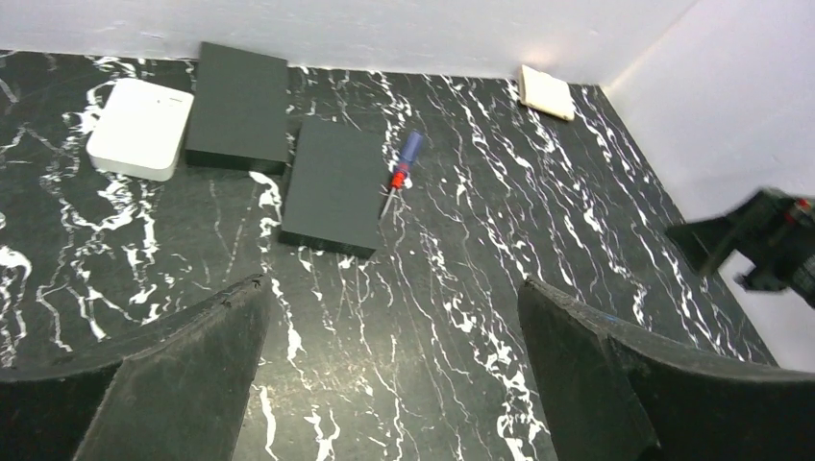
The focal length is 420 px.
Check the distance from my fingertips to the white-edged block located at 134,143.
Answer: Approx. 14.7 inches
